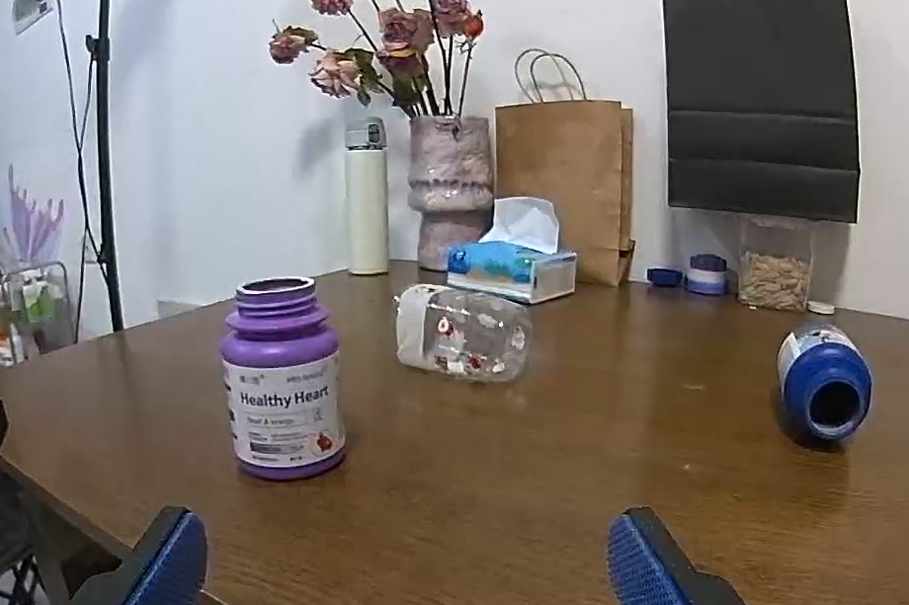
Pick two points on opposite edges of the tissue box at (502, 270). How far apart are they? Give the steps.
Actual span ≈ 16.2 cm
Edges: (448, 264), (575, 280)
Span in pixels = √((575 - 448)² + (280 - 264)²) = 128 px
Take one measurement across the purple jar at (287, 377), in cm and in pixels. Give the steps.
Actual span ≈ 5.7 cm
Edges: (226, 383), (337, 373)
Span in pixels = √((337 - 226)² + (383 - 373)²) = 111 px
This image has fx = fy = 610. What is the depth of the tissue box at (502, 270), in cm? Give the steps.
Distance = focal length × actual span / span in pixels = 610 × 16.2 / 128 = 77.2 cm
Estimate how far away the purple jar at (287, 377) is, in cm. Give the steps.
Distance = focal length × actual span / span in pixels = 610 × 5.7 / 111 = 31.3 cm
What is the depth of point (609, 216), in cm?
80.5
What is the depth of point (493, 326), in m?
0.425
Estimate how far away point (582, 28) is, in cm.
80.8
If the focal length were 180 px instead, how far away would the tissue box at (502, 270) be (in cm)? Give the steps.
Distance = focal length × actual span / span in pixels = 180 × 16.2 / 128 = 22.8 cm
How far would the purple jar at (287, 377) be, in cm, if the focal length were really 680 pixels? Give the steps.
Distance = focal length × actual span / span in pixels = 680 × 5.7 / 111 = 34.9 cm
